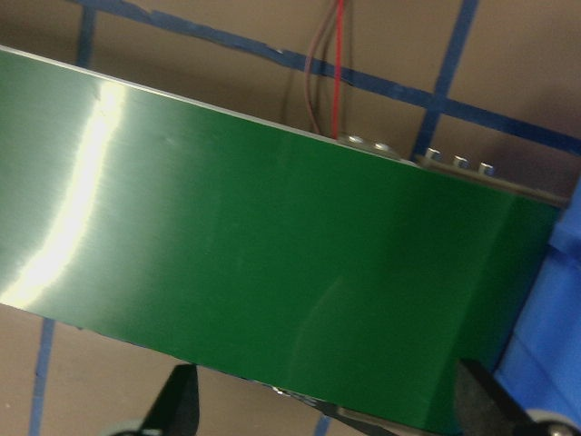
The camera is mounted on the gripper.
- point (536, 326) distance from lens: 244 millimeters
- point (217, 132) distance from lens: 224 millimeters
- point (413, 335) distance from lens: 241 millimeters
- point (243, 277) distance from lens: 243 millimeters
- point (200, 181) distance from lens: 232 millimeters
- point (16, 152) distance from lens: 237 millimeters
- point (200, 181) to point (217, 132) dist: 29 millimeters
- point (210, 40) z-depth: 280 millimeters
